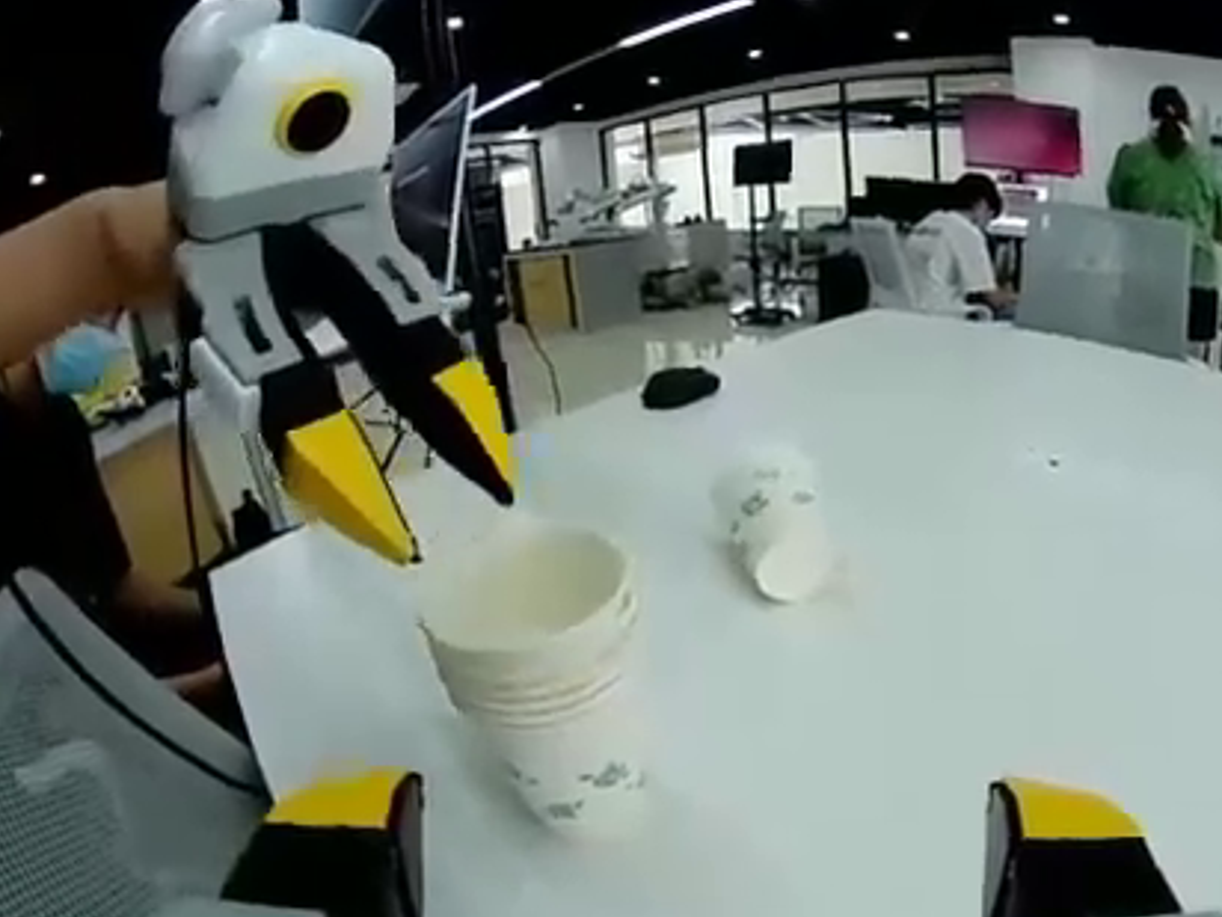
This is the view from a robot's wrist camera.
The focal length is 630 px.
<question>A list sorted from nearest to farthest from the camera puts the cup before the black mouse. Is that order wrong or correct?</question>
<answer>correct</answer>
<question>If the arm drove the camera straight at either of the cup or the black mouse at the same speed, which would leave more time to stop before impact?</question>
<answer>the black mouse</answer>
